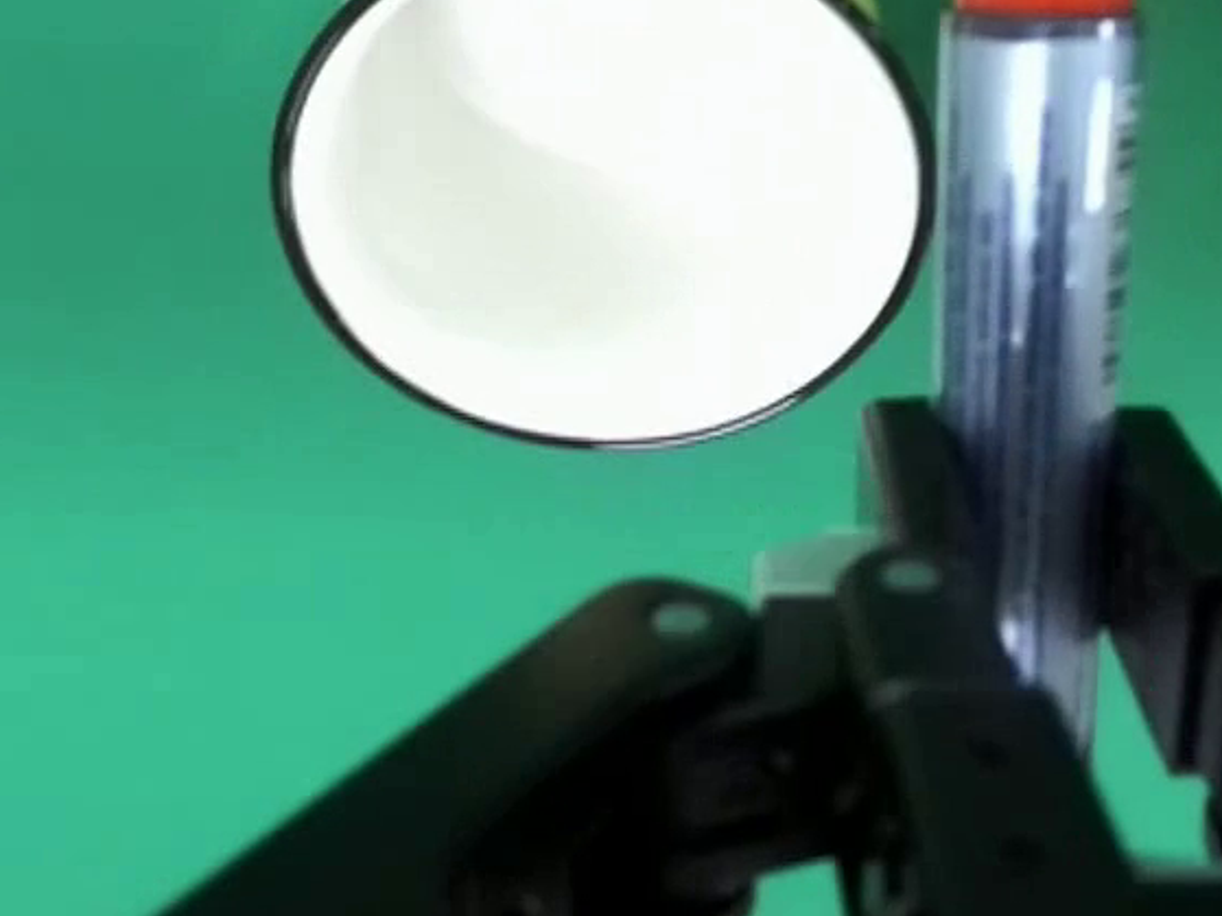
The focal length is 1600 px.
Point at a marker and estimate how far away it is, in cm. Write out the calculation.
Position in the image: (1037, 112)
Endpoints: (938, 348), (1117, 353)
Size in the image = √((1117 - 938)² + (353 - 348)²) = 179 px
True size ≈ 1.7 cm
Depth = focal length · true size / size in the image = 1600 · 1.7 / 179 = 15.2 cm
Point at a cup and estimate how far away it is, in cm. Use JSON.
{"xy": [600, 141], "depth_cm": 23.4}
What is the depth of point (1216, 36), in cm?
31.1
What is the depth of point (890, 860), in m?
0.098
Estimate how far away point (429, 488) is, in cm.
38.4
